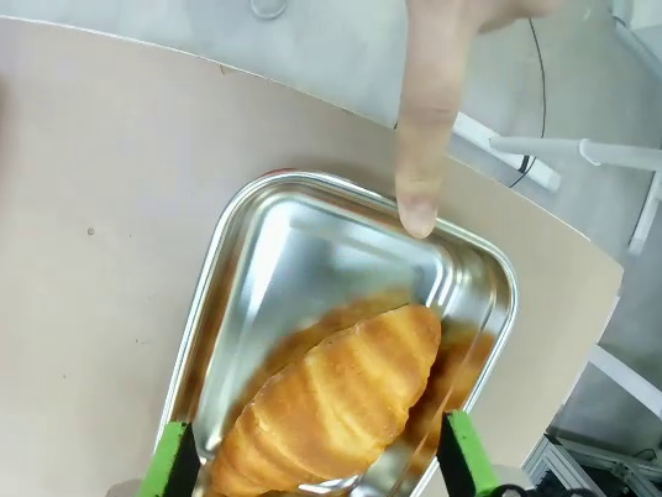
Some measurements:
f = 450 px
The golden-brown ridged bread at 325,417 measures 6.1 cm across.
